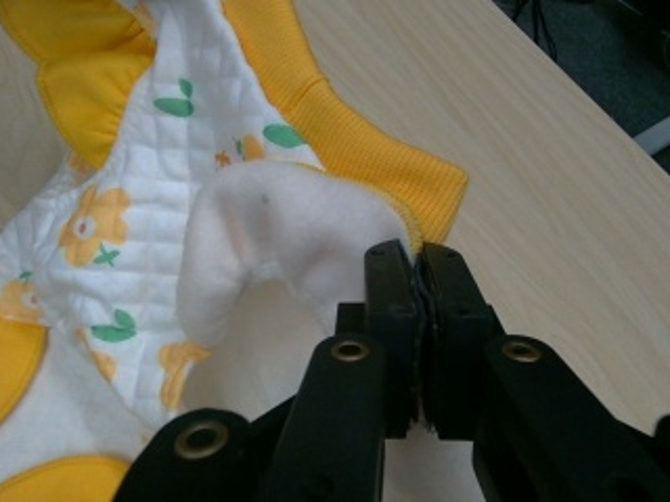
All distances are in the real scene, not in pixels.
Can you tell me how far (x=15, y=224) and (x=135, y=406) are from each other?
11.3 centimetres

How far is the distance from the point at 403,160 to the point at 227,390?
162 mm

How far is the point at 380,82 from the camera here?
31.3 cm

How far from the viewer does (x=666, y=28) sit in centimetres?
134.3

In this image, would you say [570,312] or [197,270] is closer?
[197,270]

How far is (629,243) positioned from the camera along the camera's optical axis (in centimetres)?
28.4

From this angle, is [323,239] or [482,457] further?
[323,239]

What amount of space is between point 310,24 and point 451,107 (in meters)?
0.12

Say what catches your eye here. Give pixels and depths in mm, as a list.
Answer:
- yellow collar [367, 147]: 100 mm

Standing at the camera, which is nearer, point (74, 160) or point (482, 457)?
point (482, 457)

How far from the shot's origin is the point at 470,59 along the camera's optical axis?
0.34 m

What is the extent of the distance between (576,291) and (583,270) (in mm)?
16

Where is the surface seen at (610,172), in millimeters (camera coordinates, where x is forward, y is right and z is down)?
(308, 196, -56)

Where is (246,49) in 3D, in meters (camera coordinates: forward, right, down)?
(0.130, -0.025, -0.057)

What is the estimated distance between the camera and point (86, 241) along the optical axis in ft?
0.63

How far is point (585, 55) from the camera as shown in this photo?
1.32 meters

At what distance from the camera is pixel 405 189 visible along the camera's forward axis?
0.10 metres

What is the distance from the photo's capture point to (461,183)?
0.09 meters
